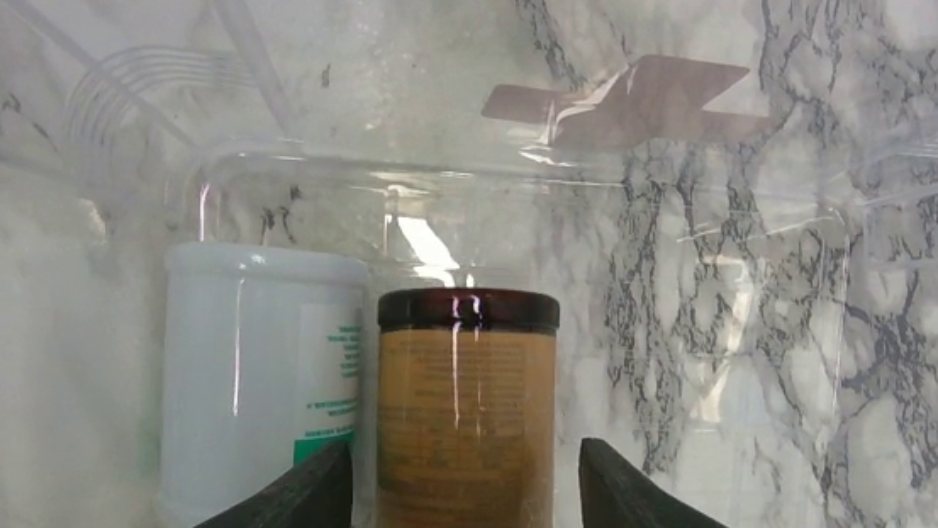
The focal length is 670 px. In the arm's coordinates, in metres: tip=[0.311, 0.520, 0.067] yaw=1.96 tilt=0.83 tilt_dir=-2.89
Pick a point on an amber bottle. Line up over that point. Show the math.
Amber bottle: at (465, 379)
Going straight down, the gripper lands at: (464, 453)
Error right in the image ≈ 0.001 m
Error up in the image ≈ 0.016 m
Image right, in the arm's axes = (cos(yaw), sin(yaw)) = (cos(1.96), sin(1.96)) = (-0.379, 0.925)
Image up, in the arm's axes = (-sin(yaw), cos(yaw)) = (-0.925, -0.379)
Move = error right · image right + error up · image up = 0.001 · (-0.379, 0.925) + 0.016 · (-0.925, -0.379) = (-0.015, -0.005) m
Target = tip + move = (0.311, 0.520) + (-0.015, -0.005) = (0.296, 0.515) m
Length of the move = √((-0.015)² + (-0.005)²) = 0.016 m
Lined up already (within 0.02 m)? 0.016 < 0.02, so yes
